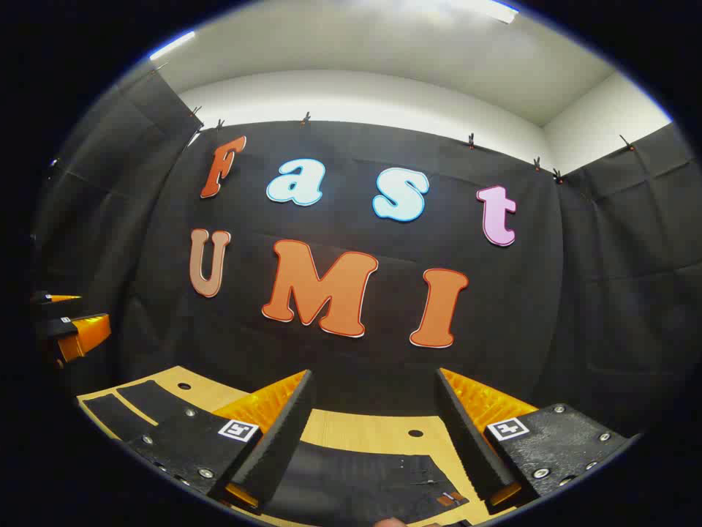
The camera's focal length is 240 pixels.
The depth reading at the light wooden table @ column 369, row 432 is 58 centimeters.
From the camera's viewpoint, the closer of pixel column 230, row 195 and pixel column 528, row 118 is pixel column 230, row 195.
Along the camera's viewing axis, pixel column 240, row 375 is 72 centimeters out.
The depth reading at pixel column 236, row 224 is 78 centimeters.
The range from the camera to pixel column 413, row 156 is 79 centimeters.
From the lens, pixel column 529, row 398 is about 59 centimeters away.
